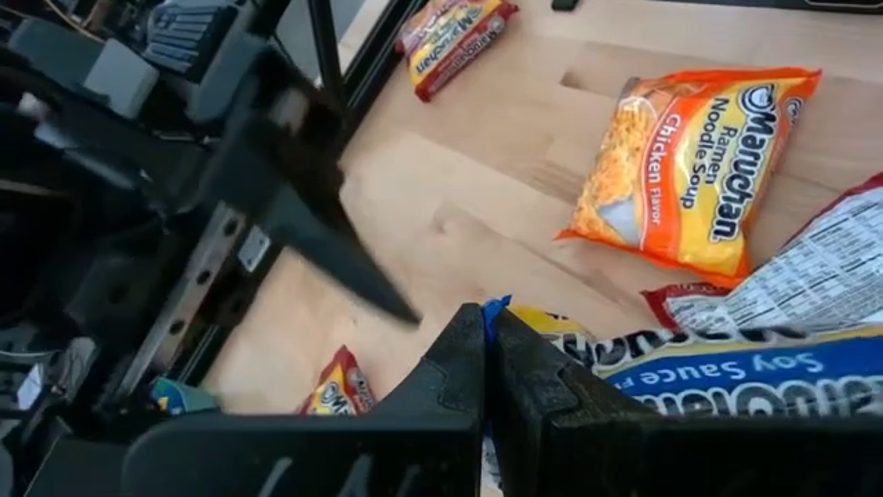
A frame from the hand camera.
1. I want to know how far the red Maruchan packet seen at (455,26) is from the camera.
Maybe 46.3 centimetres.
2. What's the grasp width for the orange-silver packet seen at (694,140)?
About 10.2 centimetres across.
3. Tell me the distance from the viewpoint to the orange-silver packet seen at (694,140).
Approximately 26.9 centimetres.
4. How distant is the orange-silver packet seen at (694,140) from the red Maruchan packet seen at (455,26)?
I'd say 29.1 centimetres.
